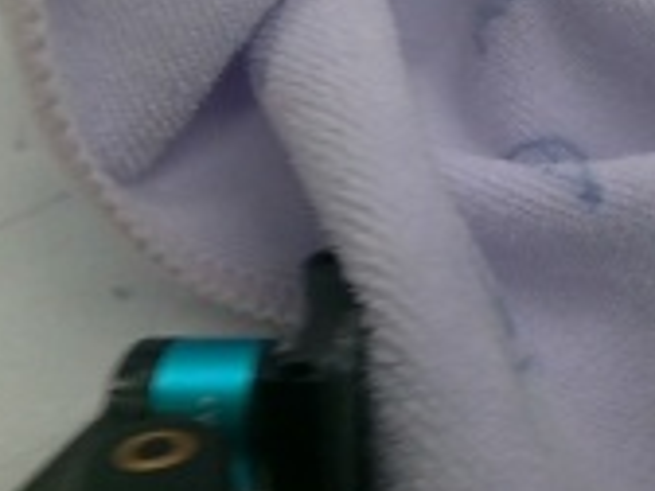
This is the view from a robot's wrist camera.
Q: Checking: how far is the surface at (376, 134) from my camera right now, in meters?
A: Its depth is about 0.088 m.
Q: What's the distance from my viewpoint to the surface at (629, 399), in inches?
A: Maybe 3.5 in.
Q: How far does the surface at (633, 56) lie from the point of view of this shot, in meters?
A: Maybe 0.105 m.
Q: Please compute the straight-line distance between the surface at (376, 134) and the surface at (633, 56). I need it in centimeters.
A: 4.0 cm or so.
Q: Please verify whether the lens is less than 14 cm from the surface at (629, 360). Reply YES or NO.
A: YES
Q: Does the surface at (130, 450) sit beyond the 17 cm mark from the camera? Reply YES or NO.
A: NO
